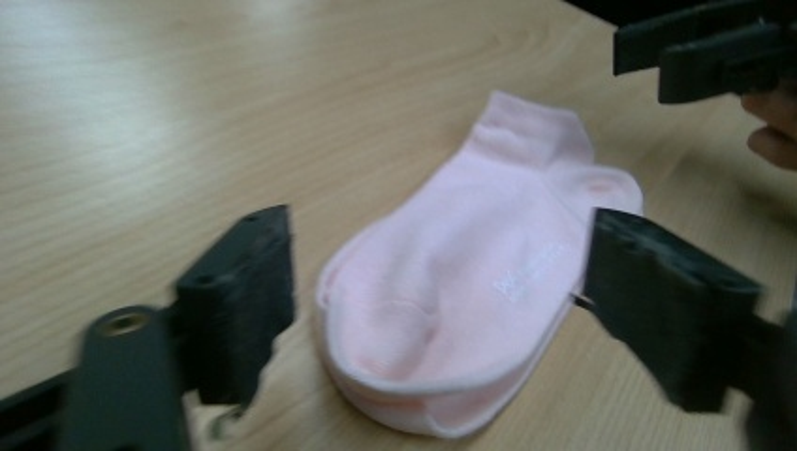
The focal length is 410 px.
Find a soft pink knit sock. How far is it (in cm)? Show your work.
Location: (446, 286)
Endpoints: (405, 203), (547, 341)
Apparent size = √((547 − 405)² + (341 − 203)²) = 198 px
Real size ≈ 7.6 cm
Depth = focal length × real size ÷ apparent size = 410 × 7.6 ÷ 198 = 15.7 cm
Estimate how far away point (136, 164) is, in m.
0.17
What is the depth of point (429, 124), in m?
0.23
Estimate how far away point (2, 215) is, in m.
0.14
